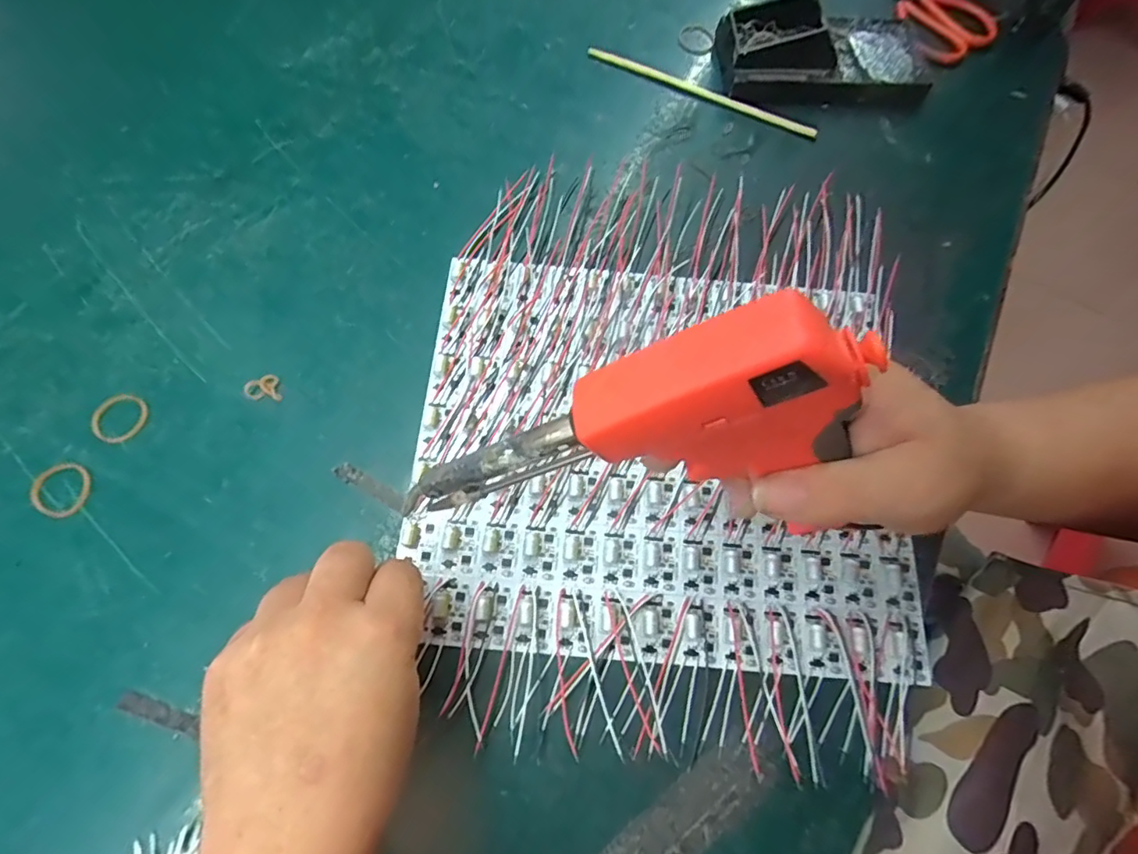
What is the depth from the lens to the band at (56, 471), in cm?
29.6
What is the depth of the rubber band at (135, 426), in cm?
31.1
